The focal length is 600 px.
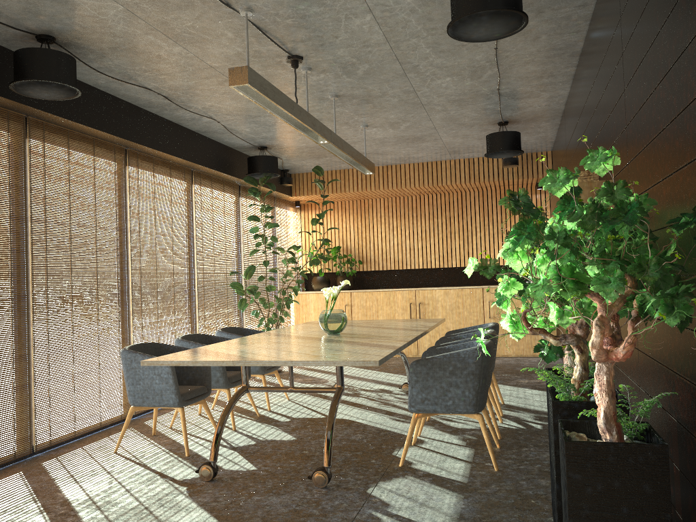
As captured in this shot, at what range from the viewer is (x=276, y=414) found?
6.71 metres

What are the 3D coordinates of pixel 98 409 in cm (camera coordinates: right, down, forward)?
(-258, 154, 623)

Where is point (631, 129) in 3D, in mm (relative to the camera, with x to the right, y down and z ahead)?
(1622, -754, 3453)

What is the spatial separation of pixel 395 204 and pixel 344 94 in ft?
18.0

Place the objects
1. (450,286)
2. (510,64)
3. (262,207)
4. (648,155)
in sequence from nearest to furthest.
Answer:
(648,155) < (510,64) < (262,207) < (450,286)

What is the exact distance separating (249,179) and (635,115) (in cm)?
629

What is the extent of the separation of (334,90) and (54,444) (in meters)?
4.45

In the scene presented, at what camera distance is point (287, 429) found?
601cm

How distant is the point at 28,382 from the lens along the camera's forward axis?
5.36 m

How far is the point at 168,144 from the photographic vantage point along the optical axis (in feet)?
23.9

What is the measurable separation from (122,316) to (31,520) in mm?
3011

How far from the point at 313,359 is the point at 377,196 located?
7.77 m

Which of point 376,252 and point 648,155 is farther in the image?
point 376,252

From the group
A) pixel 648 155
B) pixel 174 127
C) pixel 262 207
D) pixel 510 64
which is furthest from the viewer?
pixel 262 207

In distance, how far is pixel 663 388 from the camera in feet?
9.74

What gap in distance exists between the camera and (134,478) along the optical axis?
4650 mm

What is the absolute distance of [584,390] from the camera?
8.97 feet

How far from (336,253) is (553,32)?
7186 millimetres

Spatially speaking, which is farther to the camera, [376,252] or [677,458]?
[376,252]

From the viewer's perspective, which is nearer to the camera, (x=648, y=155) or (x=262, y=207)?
(x=648, y=155)

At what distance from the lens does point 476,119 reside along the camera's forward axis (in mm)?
7872

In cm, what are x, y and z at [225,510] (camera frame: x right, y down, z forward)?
(-80, 163, 394)

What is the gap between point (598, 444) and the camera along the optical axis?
2.05 meters
